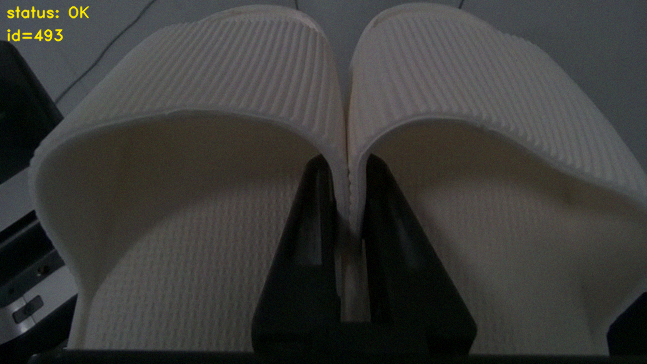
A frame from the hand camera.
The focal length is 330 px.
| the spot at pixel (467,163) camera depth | 15.2 centimetres |
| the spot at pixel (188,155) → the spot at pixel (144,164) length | 1.9 centimetres |
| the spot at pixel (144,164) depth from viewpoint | 14.6 centimetres |
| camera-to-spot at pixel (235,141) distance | 15.9 centimetres |
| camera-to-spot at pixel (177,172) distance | 15.6 centimetres |
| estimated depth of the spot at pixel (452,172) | 15.4 centimetres |
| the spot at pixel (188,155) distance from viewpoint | 15.6 centimetres |
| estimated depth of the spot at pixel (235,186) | 16.0 centimetres |
